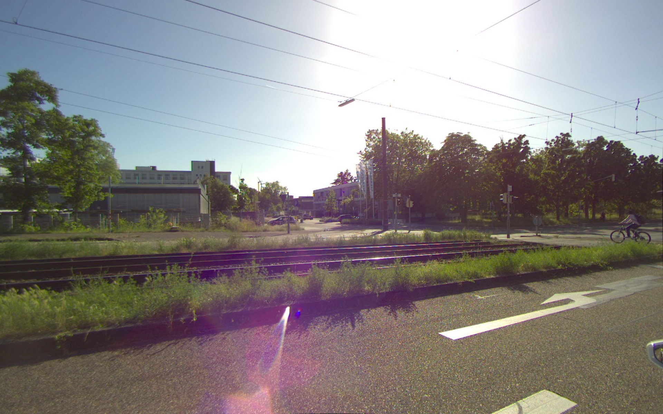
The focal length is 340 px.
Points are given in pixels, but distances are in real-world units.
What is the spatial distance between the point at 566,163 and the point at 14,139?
2524 inches

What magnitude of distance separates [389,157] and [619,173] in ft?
143

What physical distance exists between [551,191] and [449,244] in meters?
48.3

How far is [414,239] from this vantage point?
16.6 m

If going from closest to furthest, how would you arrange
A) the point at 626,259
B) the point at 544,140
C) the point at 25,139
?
the point at 626,259
the point at 25,139
the point at 544,140

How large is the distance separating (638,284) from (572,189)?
182 feet

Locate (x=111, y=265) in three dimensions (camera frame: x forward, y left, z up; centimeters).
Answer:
(828, 542, -132)

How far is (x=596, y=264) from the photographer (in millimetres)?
9513

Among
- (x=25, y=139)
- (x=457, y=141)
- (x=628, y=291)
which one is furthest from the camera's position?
(x=457, y=141)

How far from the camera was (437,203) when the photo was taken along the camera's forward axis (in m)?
48.3

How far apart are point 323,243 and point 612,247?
9.72 metres

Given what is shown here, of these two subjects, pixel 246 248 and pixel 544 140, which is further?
pixel 544 140

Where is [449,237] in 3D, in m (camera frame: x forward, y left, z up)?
(18.01, -6.13, -1.41)

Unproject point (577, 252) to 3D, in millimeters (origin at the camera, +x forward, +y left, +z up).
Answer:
(9877, -7087, -1199)

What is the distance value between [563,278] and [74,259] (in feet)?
39.9

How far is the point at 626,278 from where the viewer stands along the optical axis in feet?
25.4

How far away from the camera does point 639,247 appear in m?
11.7

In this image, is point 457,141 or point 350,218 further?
point 350,218

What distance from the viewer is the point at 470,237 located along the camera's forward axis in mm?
18667

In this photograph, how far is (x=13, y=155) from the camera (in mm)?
21771

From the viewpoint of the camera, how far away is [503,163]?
145ft

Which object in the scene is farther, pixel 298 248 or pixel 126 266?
pixel 298 248

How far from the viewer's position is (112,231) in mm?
20477
